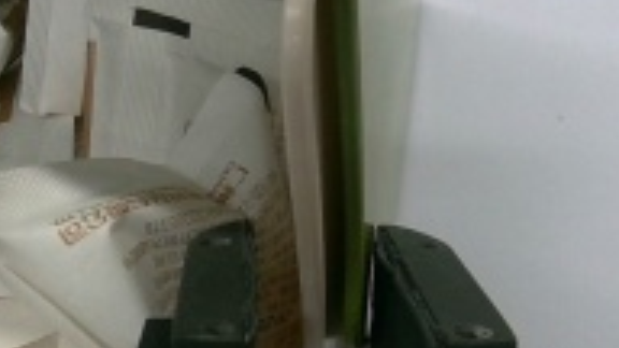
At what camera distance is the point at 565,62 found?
0.680 feet

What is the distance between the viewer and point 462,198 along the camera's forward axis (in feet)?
0.599

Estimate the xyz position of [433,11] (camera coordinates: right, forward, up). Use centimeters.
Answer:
(3.8, 22.6, 5.0)

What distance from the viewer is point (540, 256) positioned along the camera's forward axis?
17.0cm

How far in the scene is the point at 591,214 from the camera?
0.176m

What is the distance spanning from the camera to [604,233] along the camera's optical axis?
0.172 m

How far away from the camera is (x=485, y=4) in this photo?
0.226m

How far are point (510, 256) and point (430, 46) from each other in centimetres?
7.5

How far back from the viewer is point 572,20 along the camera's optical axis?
0.218 meters

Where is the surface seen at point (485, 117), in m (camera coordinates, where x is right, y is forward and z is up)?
(0.048, 0.198, 0.015)

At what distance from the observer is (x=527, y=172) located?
18.5 cm

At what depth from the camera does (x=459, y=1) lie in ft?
0.748

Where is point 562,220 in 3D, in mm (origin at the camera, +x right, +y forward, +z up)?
(61, 176, -12)
